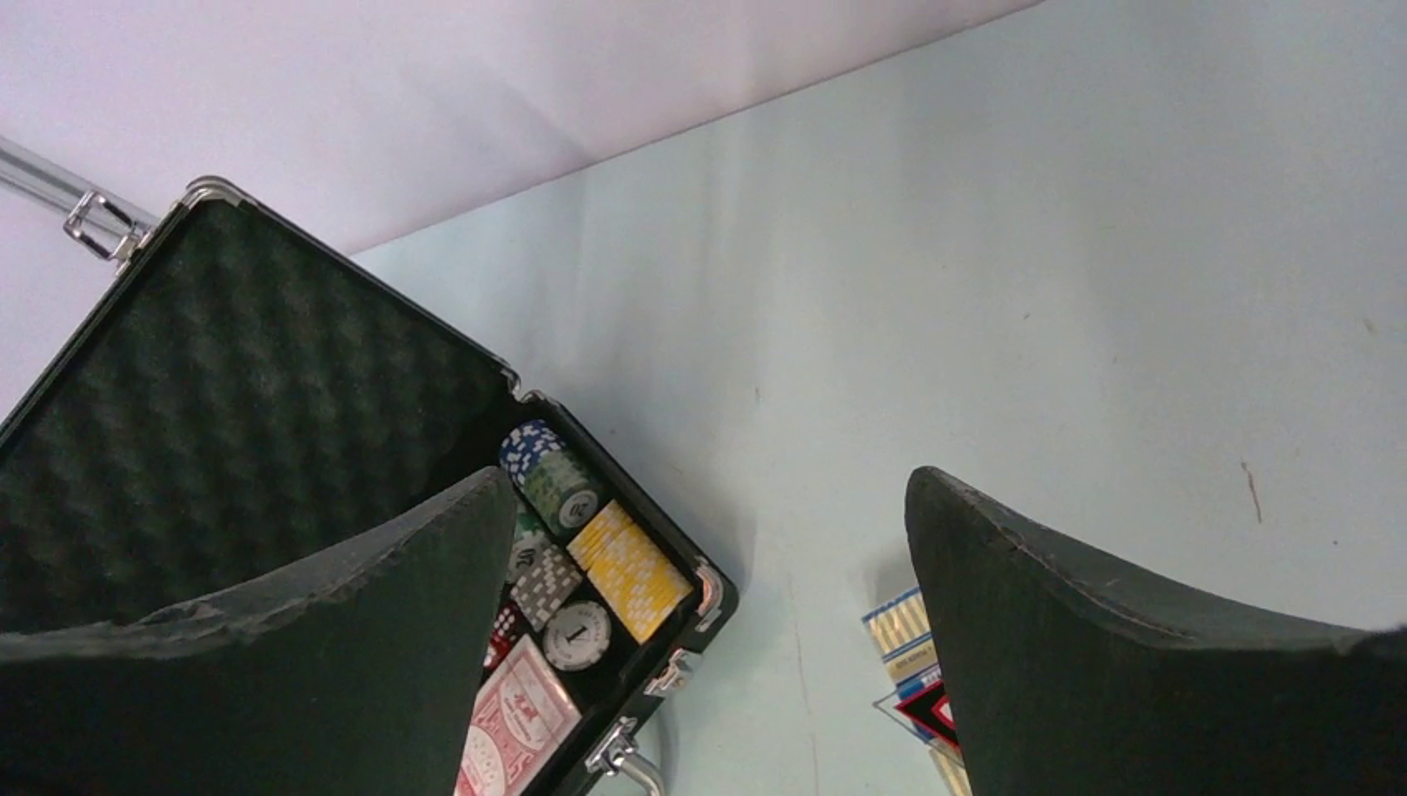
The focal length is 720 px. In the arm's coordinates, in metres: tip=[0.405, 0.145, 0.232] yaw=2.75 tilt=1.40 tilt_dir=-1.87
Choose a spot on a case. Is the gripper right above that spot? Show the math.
Case: at (256, 393)
Where the gripper would land: (963, 641)
Gap right in the picture ≈ -0.332 m
Gap up in the picture ≈ 0.141 m
Picture right, in the arm's axes = (cos(yaw), sin(yaw)) = (cos(2.75), sin(2.75)) = (-0.924, 0.382)
Picture up, in the arm's axes = (-sin(yaw), cos(yaw)) = (-0.382, -0.924)
Move = gap right * picture right + gap up * picture up = -0.332 * (-0.924, 0.382) + 0.141 * (-0.382, -0.924) = (0.253, -0.257) m
New position = tip + move = (0.405, 0.145) + (0.253, -0.257) = (0.658, -0.112) m
Length of the move = sqrt(0.253^2 + (-0.257)^2) = 0.361 m
Lined up (within 0.02 m)? 0.361 >= 0.02, so no
